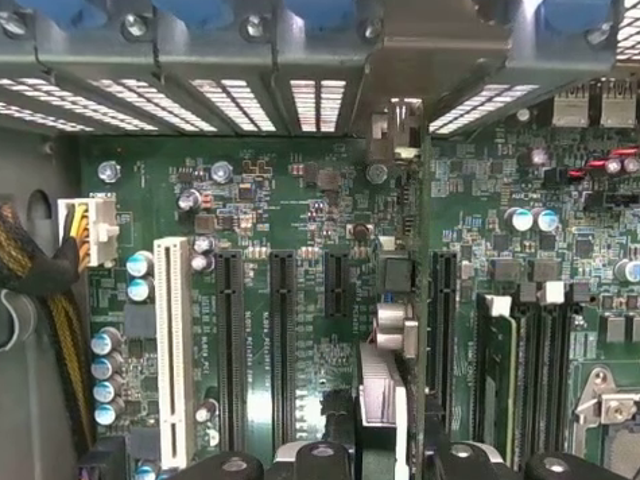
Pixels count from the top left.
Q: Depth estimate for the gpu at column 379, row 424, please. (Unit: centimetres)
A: It's 12.6 centimetres away.
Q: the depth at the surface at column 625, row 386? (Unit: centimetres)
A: About 20.9 centimetres.
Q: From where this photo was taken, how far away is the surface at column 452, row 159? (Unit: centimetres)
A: Around 20.3 centimetres.
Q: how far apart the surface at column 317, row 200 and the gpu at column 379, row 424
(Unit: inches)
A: About 3.9 inches.
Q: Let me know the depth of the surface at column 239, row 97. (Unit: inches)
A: Depth: 5.0 inches.
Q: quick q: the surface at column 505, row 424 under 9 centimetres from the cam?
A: no
